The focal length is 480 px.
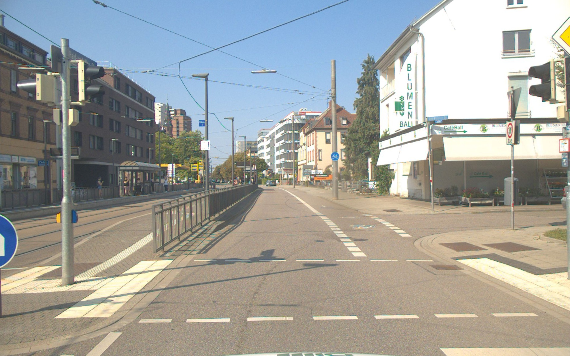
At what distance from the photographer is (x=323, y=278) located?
289 inches

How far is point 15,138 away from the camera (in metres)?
43.1

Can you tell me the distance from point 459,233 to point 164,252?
7658 millimetres

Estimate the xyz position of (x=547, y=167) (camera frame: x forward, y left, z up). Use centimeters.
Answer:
(2246, -1207, 36)

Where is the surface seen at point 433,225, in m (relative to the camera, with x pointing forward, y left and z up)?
(14.52, -4.35, -1.46)

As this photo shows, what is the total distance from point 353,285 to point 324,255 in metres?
2.53

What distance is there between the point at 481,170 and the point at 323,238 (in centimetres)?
1319

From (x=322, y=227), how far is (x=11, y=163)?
37872 millimetres

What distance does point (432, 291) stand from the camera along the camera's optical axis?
6.52 metres

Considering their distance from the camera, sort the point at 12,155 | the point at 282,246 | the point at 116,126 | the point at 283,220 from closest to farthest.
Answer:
the point at 282,246, the point at 283,220, the point at 12,155, the point at 116,126

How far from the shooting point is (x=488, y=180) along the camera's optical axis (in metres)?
22.4

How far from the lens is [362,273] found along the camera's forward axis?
309 inches

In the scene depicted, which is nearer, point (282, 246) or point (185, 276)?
point (185, 276)

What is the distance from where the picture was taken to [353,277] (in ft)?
24.4

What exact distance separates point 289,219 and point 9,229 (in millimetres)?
12944

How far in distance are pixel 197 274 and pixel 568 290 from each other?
5323 millimetres

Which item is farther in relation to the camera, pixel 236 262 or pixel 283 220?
pixel 283 220

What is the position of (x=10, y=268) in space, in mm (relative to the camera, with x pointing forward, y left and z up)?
(5274, 3076, -986)

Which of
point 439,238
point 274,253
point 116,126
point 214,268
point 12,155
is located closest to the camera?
point 214,268

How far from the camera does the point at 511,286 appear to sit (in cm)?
690

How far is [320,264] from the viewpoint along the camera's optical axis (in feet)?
28.2

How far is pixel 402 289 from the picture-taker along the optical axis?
21.7 ft

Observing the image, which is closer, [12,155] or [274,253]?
[274,253]
